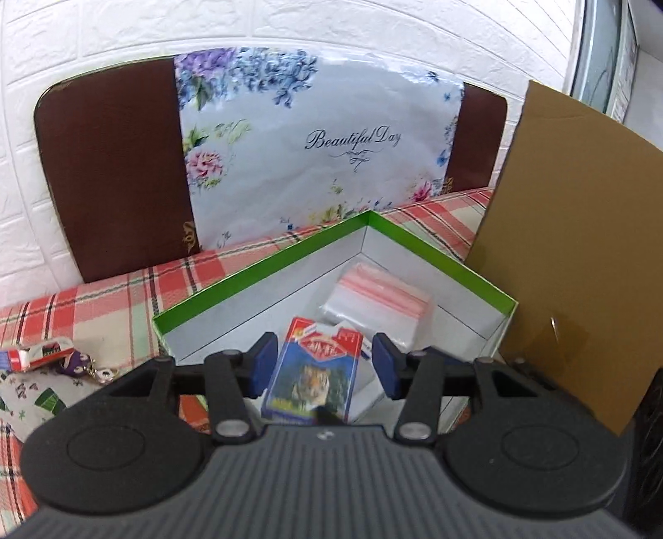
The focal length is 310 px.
How far apart, point to point, are the spot at [403, 319] and the card pack seen at [312, 373]?
1. 0.074 meters
2. 0.117 meters
Answer: 2
Depth difference? the spot at [547, 56] vs. the card pack seen at [312, 373].
1. 0.076 meters
2. 0.035 meters
3. 0.163 meters
4. 0.350 meters
Answer: 4
So how far away from us is the spot at [213, 299] in this picture?
1. 0.135 meters
2. 0.038 meters
3. 0.071 meters
4. 0.254 meters
Answer: 4
From where the camera sits, does the spot at [315, 258] lie nearer than the spot at [503, 122]?
1. No
2. Yes
Answer: 2
For this image, is the camera closer to the spot at [403, 319] or not, when compared with the spot at [355, 389]?
1. No
2. Yes
Answer: 1
Work out how far the spot at [416, 76] is from the camera's viewpoint.
1. 0.397 meters
2. 0.649 meters
Answer: 1
How far do you reckon the spot at [503, 122] is from the spot at [416, 76]?
1. 0.349 meters
2. 0.131 meters
3. 0.214 meters
Answer: 1
Estimate the real-world distance between the spot at [213, 299] and the spot at [547, 56].
1. 1.046 meters
2. 1.958 meters
Answer: 1
